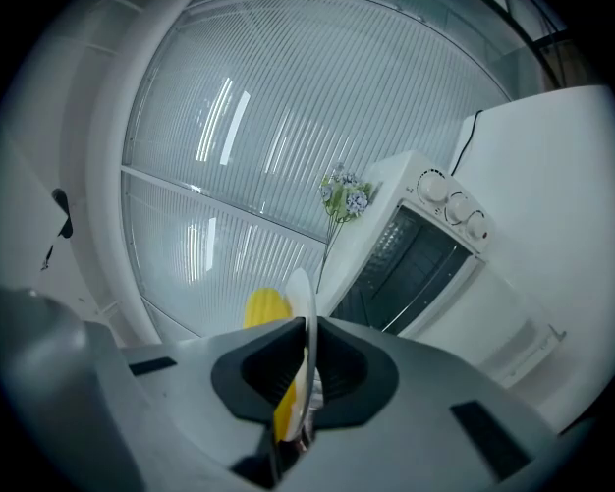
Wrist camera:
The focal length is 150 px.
[request] The point at <247, 139> is it farther from camera than the point at <199, 191>? Return a boolean.
[reply] False
[request] The point at <275, 333> is it farther from camera than the point at <202, 140>? Return a boolean.
[reply] False
[request] The point at <417, 214> is it farther from camera than the point at <323, 141>? Return a boolean.
[reply] False
[request] what is distance of the point at <272, 191> to the camera
Report lengths in cm. Roughly is fine.
[reply] 49cm.
[request] How far is the point at <272, 191> located from the point at <323, 141>? Report lengths in cm. Roughly is fine.
[reply] 24cm.
[request] I'm wondering how far the point at <417, 214> is from the point at <247, 139>. Report lengths in cm. Roughly is fine.
[reply] 55cm.
[request] Give me the direct distance from the point at <199, 191> to the point at <275, 333>. Report lengths in cm. Roughly is fine.
[reply] 66cm.
